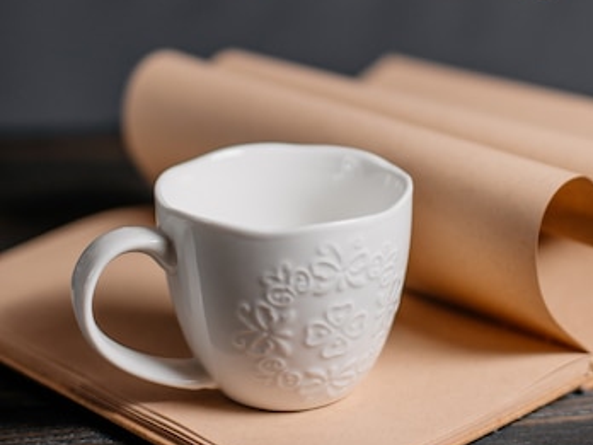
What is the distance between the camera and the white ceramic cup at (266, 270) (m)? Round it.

around 0.64 metres

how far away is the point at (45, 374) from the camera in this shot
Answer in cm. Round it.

around 70 centimetres

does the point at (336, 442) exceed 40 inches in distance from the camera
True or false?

false

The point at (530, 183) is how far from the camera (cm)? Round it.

around 70 centimetres

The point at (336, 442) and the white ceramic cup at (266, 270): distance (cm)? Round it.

around 6 centimetres

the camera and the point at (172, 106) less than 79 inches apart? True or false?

true

